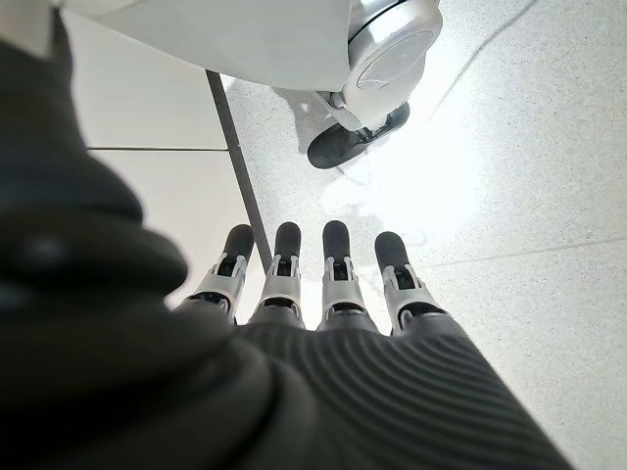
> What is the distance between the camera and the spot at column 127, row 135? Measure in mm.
About 301 millimeters
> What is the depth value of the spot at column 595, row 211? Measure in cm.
About 43.3 centimeters
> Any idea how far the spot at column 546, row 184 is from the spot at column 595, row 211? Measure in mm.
About 82 millimeters
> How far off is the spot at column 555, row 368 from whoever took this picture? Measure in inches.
About 19.5 inches
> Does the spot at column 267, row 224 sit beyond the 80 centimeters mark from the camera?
Nope
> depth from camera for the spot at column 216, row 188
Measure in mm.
About 427 millimeters
